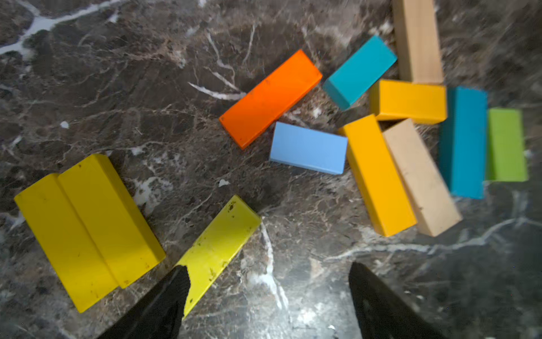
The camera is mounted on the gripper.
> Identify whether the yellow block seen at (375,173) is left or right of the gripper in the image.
right
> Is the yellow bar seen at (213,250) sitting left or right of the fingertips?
left
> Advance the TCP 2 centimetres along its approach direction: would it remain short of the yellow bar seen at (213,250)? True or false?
true
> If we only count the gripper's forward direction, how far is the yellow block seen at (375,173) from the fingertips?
7.2 centimetres
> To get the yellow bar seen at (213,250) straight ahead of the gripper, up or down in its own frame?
down
